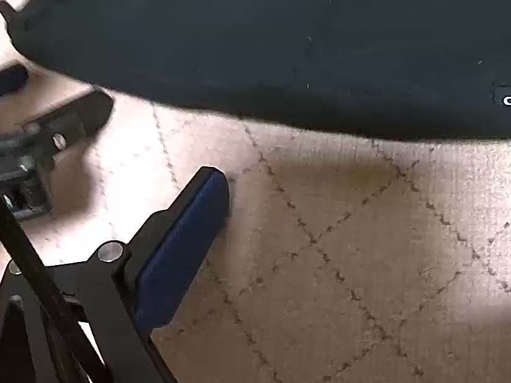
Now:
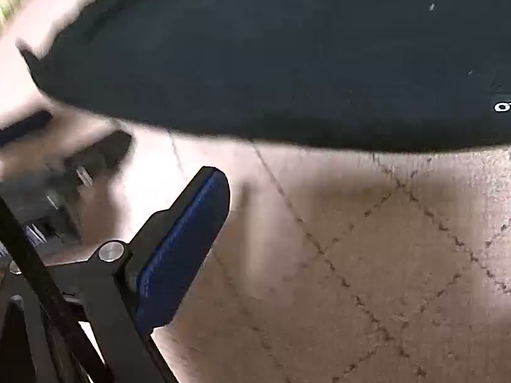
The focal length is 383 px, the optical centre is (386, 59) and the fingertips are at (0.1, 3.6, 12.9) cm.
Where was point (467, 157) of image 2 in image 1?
[470, 150]
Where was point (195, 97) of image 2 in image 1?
[182, 67]
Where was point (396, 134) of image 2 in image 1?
[397, 120]
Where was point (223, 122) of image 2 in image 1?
[211, 97]
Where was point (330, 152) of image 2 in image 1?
[326, 135]
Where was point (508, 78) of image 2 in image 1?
[509, 77]
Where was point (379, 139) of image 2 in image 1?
[379, 124]
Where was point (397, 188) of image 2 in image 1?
[398, 177]
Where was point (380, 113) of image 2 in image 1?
[380, 99]
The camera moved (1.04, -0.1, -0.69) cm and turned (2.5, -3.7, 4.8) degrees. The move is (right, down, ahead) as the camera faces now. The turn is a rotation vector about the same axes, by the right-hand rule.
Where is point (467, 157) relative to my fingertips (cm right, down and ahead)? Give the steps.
In image 1: (470, 150)
Lens distortion: small
Corrected for the turn = (470, 150) rotated by (-2.5, 3.7, -4.8) degrees = (506, 161)
Parallax in x = 506 - 467 = 39 px
Pixels from centre = 506 - 386 = 120 px
Depth = (focal length * move right - pixels from centre * move ahead) / parallax = (383 * 1.04 - 120 * (-0.69)) / 39 = (398.32 - (-82.8)) / 39 = 481.12 / 39 = 12.3 cm
Right of the camera ≈ 2.7 cm
Down from the camera ≈ 3.3 cm
Offset = (right, down, depth) - fingertips = (2.7, 3.3, 12.3) - (0.1, 3.6, 12.9) = (2.6, -0.3, -0.6) cm
Would closing now pinch that exact spot? maybe
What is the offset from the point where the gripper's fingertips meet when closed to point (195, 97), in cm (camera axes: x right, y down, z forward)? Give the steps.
In image 1: (182, 67)
Lens distortion: too large to triangulate
Depth ≈ 16.3 cm
Right of the camera ≈ -8.9 cm
Down from the camera ≈ 1.8 cm
Offset = (right, down, depth) - fingertips = (-8.9, 1.8, 16.3) - (0.1, 3.6, 12.9) = (-9.0, -1.8, 3.4) cm
Would closing now pinch that exact spot? no
